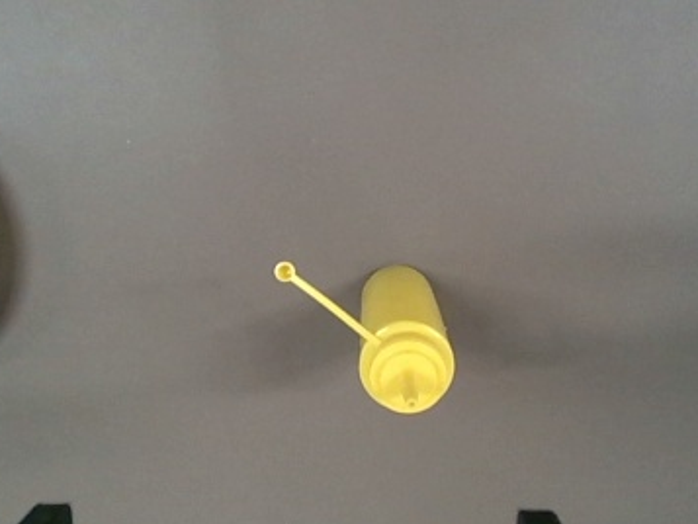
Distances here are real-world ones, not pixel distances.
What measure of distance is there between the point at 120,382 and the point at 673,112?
414mm

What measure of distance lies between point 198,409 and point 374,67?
26.3 cm

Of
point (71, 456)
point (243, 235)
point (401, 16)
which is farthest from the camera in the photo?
point (71, 456)

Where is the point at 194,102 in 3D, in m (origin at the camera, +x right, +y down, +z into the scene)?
(-0.101, -0.104, 0.492)

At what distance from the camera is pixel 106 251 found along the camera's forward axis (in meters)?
0.51

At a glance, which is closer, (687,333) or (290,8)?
(290,8)

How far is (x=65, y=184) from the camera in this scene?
0.50 metres

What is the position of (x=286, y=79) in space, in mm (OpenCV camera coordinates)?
(-40, -118, 487)

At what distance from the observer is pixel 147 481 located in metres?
0.54

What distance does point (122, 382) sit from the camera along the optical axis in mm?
530

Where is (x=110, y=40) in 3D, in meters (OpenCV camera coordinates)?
(-0.154, -0.143, 0.485)

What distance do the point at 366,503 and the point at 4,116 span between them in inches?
14.30

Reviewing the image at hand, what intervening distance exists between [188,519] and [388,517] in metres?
0.14

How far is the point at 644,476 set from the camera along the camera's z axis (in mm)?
531

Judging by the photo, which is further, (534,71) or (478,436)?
(478,436)

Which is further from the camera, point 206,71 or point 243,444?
point 243,444

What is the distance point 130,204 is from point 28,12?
0.453 ft

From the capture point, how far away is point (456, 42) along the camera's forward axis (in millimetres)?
479

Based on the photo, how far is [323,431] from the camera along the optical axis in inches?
20.99

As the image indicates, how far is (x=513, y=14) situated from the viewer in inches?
18.71

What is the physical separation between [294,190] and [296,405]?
0.15m

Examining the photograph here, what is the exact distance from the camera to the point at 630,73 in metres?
0.48

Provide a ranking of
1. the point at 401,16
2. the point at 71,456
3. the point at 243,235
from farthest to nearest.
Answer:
the point at 71,456 → the point at 243,235 → the point at 401,16
